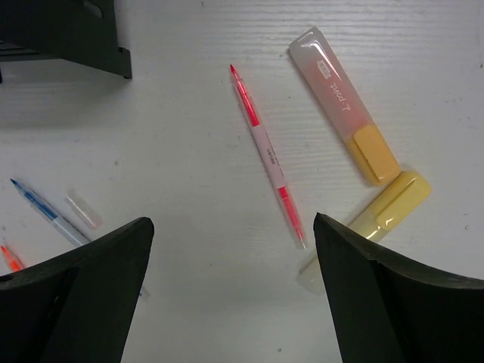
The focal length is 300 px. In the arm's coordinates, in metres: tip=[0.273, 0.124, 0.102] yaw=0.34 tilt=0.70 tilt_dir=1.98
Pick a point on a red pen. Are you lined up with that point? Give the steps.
Red pen: at (266, 155)
Where the gripper would land, going straight down: (243, 189)
Error right in the picture ≈ 0.018 m
Error up in the picture ≈ 0.027 m
Picture right, in the arm's axes = (cos(yaw), sin(yaw)) = (cos(0.34), sin(0.34)) = (0.943, 0.333)
Picture up, in the arm's axes = (-sin(yaw), cos(yaw)) = (-0.333, 0.943)
Move = error right × picture right + error up × picture up = 0.018 × (0.943, 0.333) + 0.027 × (-0.333, 0.943) = (0.008, 0.031) m
Goal = tip + move = (0.273, 0.124) + (0.008, 0.031) = (0.281, 0.155) m
Distance to move = √(0.008² + 0.031²) = 0.032 m
Lined up (within 0.02 m)? 0.032 ≥ 0.02, so no
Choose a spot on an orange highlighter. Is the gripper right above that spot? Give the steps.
Orange highlighter: at (344, 102)
Where the gripper would land, going straight down: (243, 189)
Error right in the picture ≈ 0.071 m
Error up in the picture ≈ 0.062 m
Picture right, in the arm's axes = (cos(yaw), sin(yaw)) = (cos(0.34), sin(0.34)) = (0.943, 0.333)
Picture up, in the arm's axes = (-sin(yaw), cos(yaw)) = (-0.333, 0.943)
Move = error right × picture right + error up × picture up = 0.071 × (0.943, 0.333) + 0.062 × (-0.333, 0.943) = (0.046, 0.082) m
Goal = tip + move = (0.273, 0.124) + (0.046, 0.082) = (0.319, 0.206) m
Distance to move = √(0.046² + 0.082²) = 0.094 m
Lined up (within 0.02 m)? 0.094 ≥ 0.02, so no
